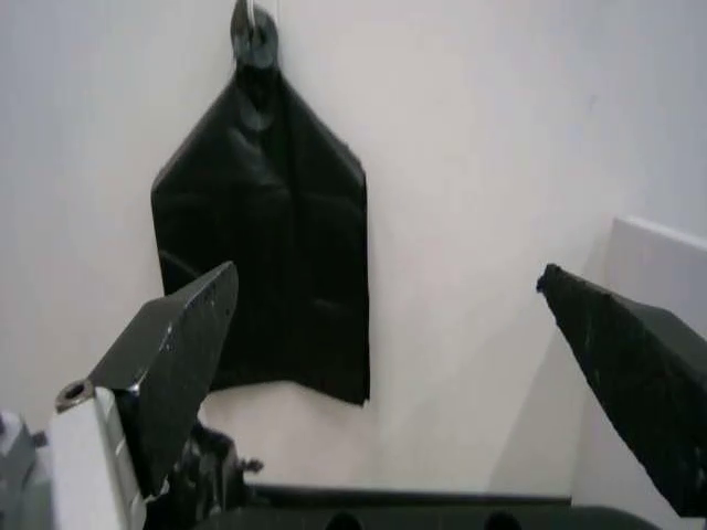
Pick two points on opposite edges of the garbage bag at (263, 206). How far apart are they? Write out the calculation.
Actual size ≈ 29.7 cm
Opposite edges: (153, 209), (366, 205)
Size in pixels = √((366 − 153)² + (209 − 205)²) = 213 px
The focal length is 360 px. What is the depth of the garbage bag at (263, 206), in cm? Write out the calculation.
Distance = focal length × actual size ÷ size in pixels = 360 × 29.7 ÷ 213 = 50.2 cm
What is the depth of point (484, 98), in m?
0.49
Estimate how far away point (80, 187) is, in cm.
54.4
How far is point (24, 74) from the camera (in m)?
0.51
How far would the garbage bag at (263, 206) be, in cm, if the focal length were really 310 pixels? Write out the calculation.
Distance = focal length × actual size ÷ size in pixels = 310 × 29.7 ÷ 213 = 43.2 cm
